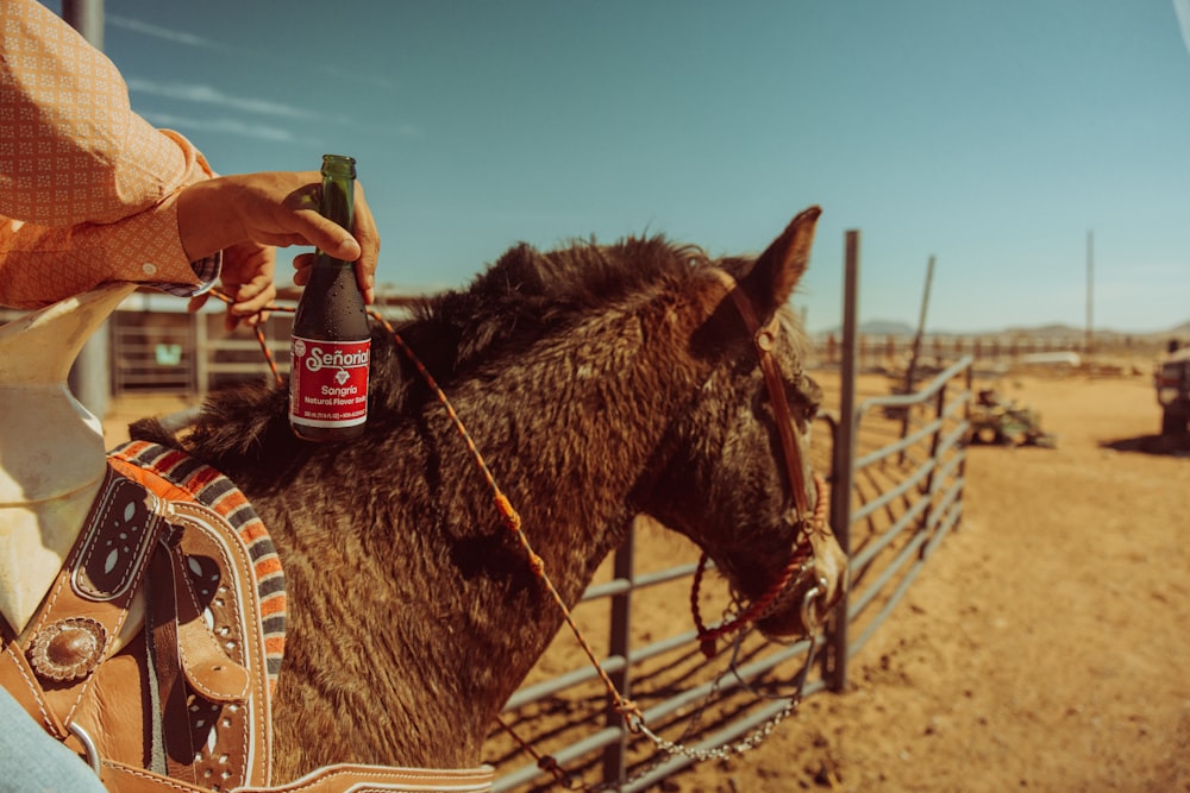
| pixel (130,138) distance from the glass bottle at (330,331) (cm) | 22.0 |
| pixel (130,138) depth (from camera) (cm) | 65.0 |
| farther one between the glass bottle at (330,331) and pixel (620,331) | pixel (620,331) |
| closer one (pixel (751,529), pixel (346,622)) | pixel (346,622) |
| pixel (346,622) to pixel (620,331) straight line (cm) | 45.3 |
